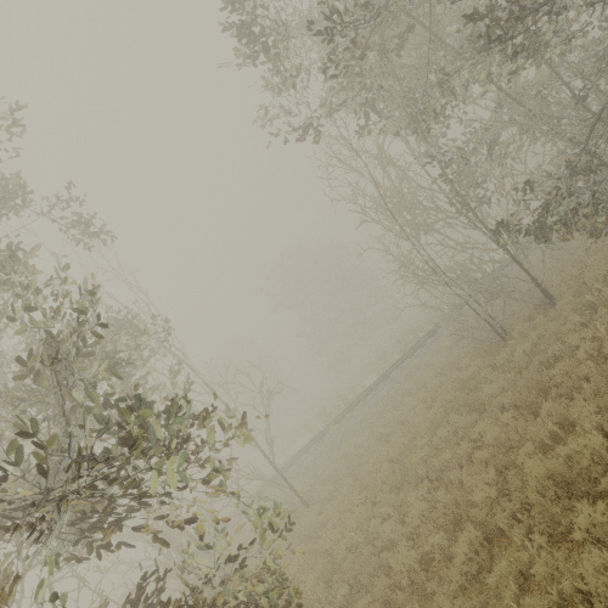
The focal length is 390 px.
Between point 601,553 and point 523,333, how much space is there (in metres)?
9.27

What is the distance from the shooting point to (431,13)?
9.12 meters

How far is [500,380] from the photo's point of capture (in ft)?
36.5

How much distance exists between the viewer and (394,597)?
660cm

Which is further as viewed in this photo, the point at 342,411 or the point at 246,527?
the point at 342,411

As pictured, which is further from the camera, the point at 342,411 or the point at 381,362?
the point at 381,362

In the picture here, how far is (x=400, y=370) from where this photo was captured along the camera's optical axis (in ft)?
73.7

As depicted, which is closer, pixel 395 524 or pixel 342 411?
pixel 395 524

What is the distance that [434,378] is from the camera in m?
16.9

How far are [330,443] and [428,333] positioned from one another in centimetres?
945

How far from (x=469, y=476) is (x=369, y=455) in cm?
688

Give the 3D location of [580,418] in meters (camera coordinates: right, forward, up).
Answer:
(4.91, 6.85, -2.05)

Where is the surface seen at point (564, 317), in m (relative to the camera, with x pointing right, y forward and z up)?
(7.63, 11.33, -0.43)

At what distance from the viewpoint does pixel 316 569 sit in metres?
10.4

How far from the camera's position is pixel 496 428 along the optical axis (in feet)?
28.9

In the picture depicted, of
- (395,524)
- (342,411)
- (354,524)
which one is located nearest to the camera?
(395,524)

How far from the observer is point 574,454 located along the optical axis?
6414mm

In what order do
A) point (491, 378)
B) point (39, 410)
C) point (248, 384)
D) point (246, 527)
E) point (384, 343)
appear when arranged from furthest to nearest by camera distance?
point (248, 384)
point (384, 343)
point (246, 527)
point (491, 378)
point (39, 410)

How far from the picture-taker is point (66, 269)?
3618 millimetres
